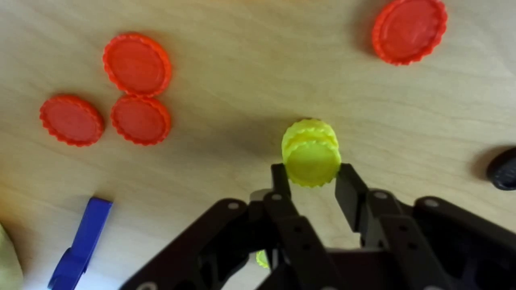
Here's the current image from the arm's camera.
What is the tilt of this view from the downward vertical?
about 37 deg
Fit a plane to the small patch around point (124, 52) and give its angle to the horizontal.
about 1 deg
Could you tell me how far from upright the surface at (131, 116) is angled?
about 90 deg
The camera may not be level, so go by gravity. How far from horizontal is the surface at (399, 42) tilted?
about 1 deg
